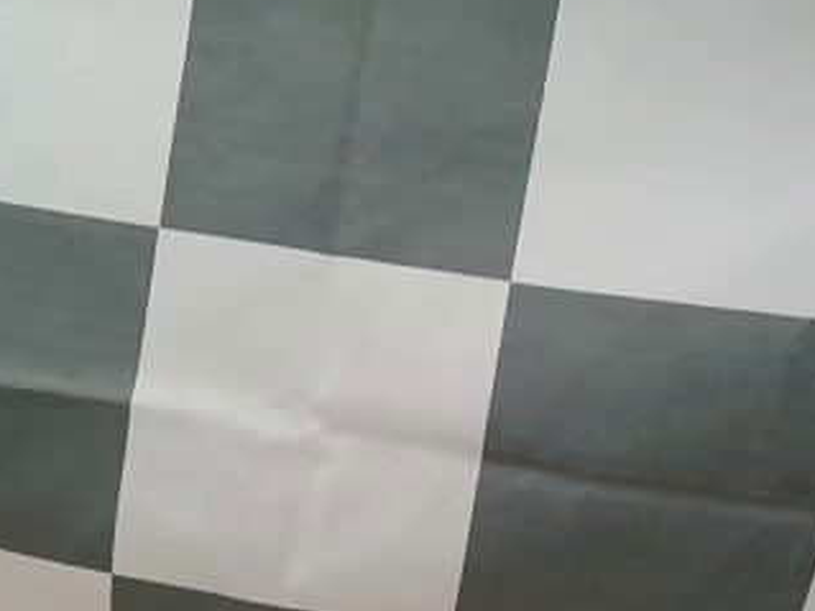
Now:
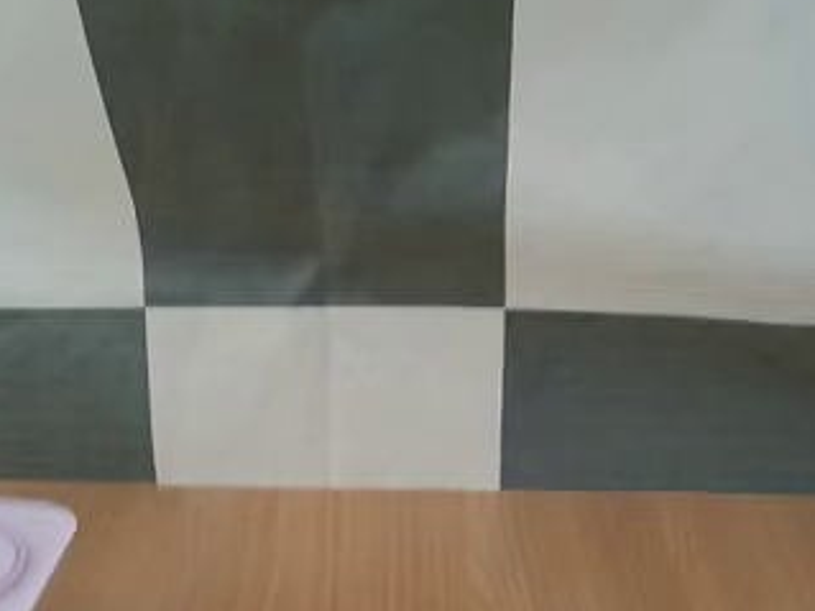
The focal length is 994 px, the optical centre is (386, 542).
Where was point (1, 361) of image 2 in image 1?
out of view
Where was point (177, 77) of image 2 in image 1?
out of view
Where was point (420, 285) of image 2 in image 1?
out of view
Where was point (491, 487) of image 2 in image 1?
out of view
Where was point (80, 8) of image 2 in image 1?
out of view
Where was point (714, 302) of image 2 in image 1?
out of view
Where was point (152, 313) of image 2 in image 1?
out of view
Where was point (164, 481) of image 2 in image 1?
out of view
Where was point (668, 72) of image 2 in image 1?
out of view
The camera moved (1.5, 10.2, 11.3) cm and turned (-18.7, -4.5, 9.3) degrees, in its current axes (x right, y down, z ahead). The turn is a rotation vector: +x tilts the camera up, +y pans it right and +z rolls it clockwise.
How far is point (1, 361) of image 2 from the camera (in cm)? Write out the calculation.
Same point in image 1: out of view, so can't triangulate
Estimated depth: about 43.4 cm
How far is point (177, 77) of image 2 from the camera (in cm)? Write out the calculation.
Same point in image 1: out of view, so can't triangulate
Estimated depth: about 36.5 cm
